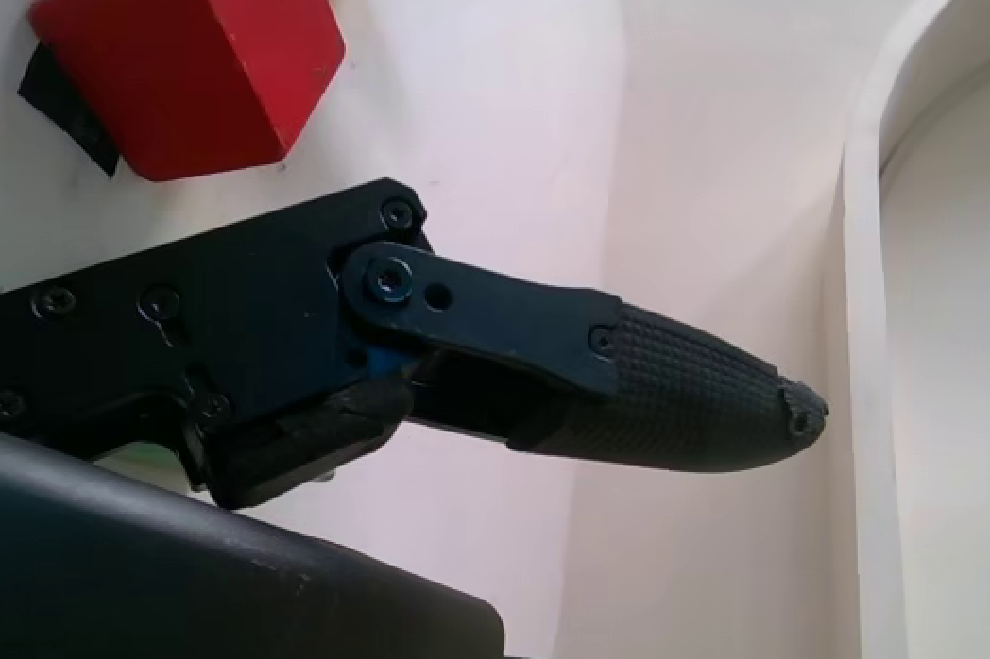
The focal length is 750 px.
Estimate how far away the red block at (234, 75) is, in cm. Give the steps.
Physical size ≈ 6.0 cm
Edges: (70, 75), (331, 75)
Apparent size = 331 − 70 = 261 px
Distance = focal length × physical size ÷ apparent size = 750 × 6.0 ÷ 261 = 17.2 cm
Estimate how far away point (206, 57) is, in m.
0.158
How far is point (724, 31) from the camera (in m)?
0.796
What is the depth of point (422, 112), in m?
0.356
